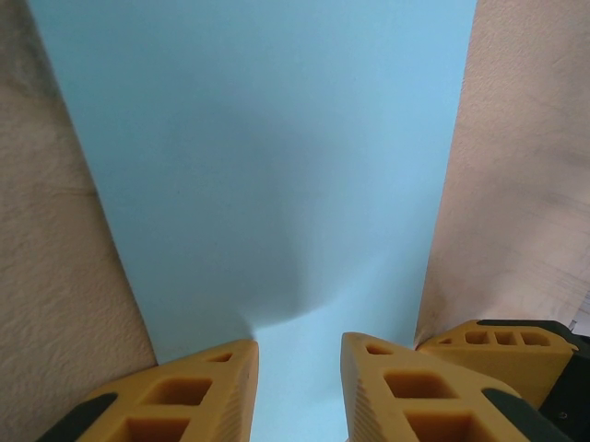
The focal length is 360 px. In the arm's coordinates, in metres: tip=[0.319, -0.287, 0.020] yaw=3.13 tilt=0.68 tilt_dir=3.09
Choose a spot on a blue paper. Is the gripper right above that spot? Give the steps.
Blue paper: at (268, 166)
Going straight down, the gripper lands at: (280, 336)
Offset right in the image ≈ -0.003 m
Offset up in the image ≈ 0.050 m
Image right, in the arm's axes = (cos(yaw), sin(yaw)) = (cos(3.13), sin(3.13)) = (-1.000, 0.012)
Image up, in the arm's axes = (-sin(yaw), cos(yaw)) = (-0.012, -1.000)
Move = offset right × image right + offset up × image up = -0.003 × (-1.000, 0.012) + 0.050 × (-0.012, -1.000) = (0.002, -0.050) m
New position = tip + move = (0.319, -0.287) + (0.002, -0.050) = (0.321, -0.337) m
Distance to move = √(0.002² + (-0.050)²) = 0.050 m
Lined up (within 0.02 m)? 0.050 ≥ 0.02, so no
